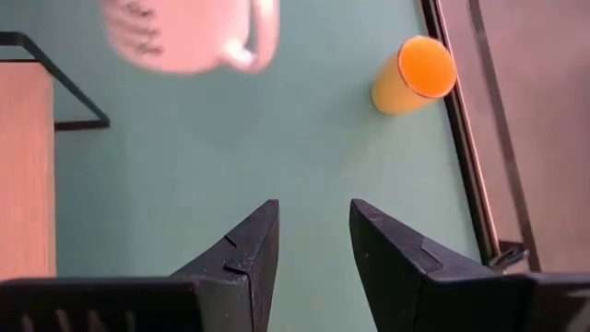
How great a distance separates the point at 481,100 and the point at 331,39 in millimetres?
1599

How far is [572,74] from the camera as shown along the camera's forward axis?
6.323ft

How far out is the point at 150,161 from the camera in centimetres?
38.7

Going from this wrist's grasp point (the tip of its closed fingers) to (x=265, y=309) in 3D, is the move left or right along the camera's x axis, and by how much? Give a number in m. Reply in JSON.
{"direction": "left", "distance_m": 0.018}

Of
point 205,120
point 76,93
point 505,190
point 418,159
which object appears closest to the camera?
point 76,93

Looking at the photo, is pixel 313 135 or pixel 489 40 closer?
pixel 313 135

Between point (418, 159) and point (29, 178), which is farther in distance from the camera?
point (418, 159)

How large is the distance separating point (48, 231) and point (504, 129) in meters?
2.06

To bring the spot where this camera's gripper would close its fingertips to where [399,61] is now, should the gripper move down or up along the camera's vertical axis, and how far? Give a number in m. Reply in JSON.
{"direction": "up", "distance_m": 0.152}

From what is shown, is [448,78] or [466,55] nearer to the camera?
[448,78]

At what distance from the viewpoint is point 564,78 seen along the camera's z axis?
1901 millimetres

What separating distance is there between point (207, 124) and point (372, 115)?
0.25 m

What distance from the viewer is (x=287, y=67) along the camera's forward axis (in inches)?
17.89

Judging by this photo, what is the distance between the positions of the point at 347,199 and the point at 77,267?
13.87 inches

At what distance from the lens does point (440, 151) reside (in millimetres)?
495

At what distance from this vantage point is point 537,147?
5.728ft

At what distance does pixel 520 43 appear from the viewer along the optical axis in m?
1.86

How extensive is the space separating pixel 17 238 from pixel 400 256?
0.909 ft

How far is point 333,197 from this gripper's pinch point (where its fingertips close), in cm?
33.2

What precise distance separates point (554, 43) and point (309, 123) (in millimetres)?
2366

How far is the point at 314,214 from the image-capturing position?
42.5cm

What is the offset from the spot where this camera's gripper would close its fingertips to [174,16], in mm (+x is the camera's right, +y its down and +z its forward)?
(-82, -108, 70)

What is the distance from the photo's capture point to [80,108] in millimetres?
379

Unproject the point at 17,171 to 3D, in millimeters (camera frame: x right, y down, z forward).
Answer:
(-211, 5, 227)

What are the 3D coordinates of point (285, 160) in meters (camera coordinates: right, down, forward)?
(-0.012, -0.008, 0.429)

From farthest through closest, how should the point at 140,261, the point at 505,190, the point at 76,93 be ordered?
1. the point at 505,190
2. the point at 140,261
3. the point at 76,93

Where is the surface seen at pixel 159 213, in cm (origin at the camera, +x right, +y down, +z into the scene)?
(-17.1, 6.1, 38.0)
